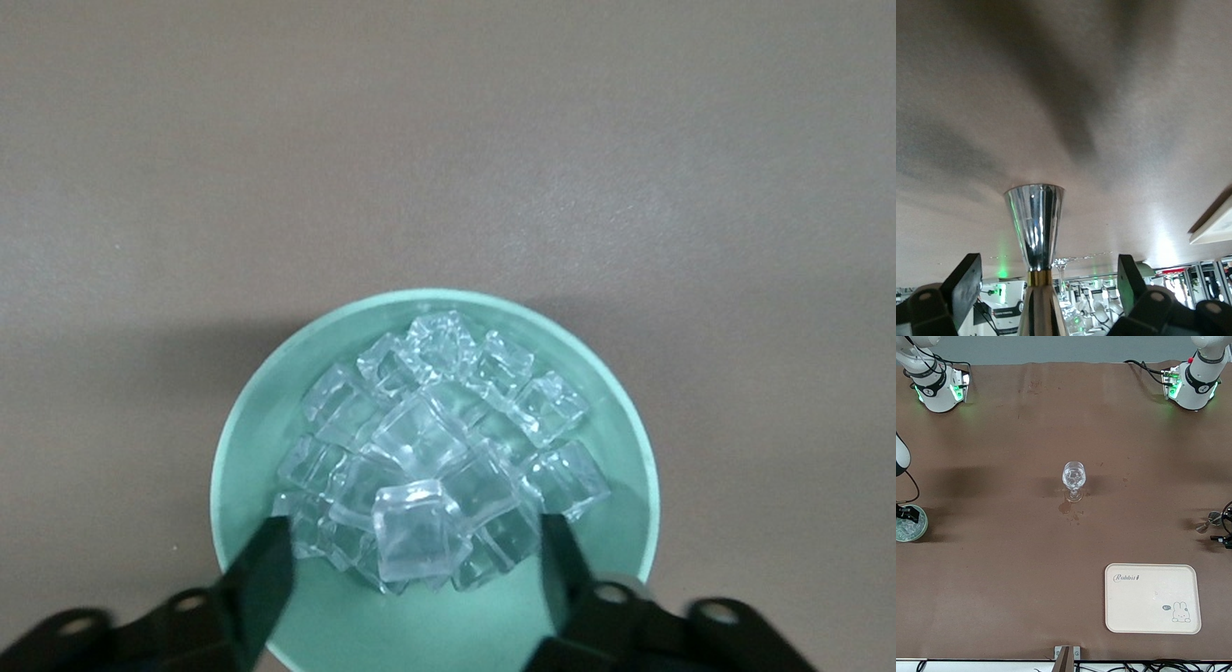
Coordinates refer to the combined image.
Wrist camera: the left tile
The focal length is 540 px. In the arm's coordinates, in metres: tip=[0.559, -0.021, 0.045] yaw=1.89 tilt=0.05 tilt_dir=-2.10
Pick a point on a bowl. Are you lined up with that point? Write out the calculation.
Bowl: at (242, 438)
Where the gripper would land: (421, 513)
Offset right in the picture ≈ -0.052 m
Offset up in the picture ≈ 0.030 m
Picture right, in the arm's axes = (cos(yaw), sin(yaw)) = (cos(1.89), sin(1.89)) = (-0.314, 0.949)
Picture up, in the arm's axes = (-sin(yaw), cos(yaw)) = (-0.949, -0.314)
Move = offset right * picture right + offset up * picture up = -0.052 * (-0.314, 0.949) + 0.030 * (-0.949, -0.314) = (-0.012, -0.059) m
Goal = tip + move = (0.559, -0.021) + (-0.012, -0.059) = (0.547, -0.080) m
Distance to move = sqrt((-0.012)^2 + (-0.059)^2) = 0.060 m
Lined up (within 0.02 m)? 0.060 >= 0.02, so no
